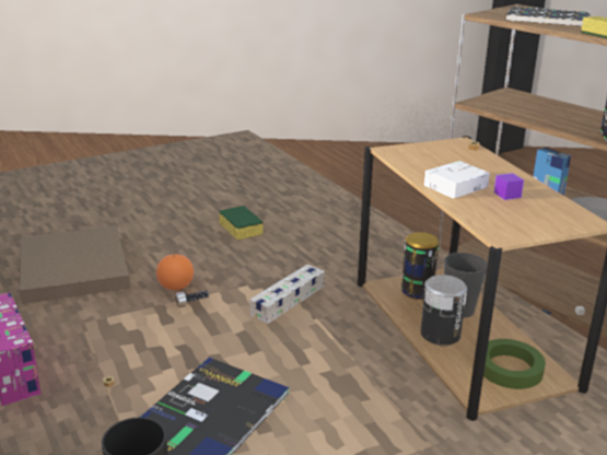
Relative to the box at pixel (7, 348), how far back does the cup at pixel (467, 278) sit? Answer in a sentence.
That's about 0.22 m.
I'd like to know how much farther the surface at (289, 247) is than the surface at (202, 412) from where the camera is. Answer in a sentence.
My estimate is 0.53 m.
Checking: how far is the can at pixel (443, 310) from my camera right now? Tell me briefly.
Roughly 1.32 m from the viewpoint.
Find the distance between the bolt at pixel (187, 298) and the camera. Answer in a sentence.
Its depth is about 1.46 m.
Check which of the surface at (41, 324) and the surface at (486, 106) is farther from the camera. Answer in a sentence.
I'd go with the surface at (486, 106).
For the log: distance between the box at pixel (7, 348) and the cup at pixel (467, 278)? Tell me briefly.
Close to 0.80 m.
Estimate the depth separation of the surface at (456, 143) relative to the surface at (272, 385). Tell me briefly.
0.22 m farther.
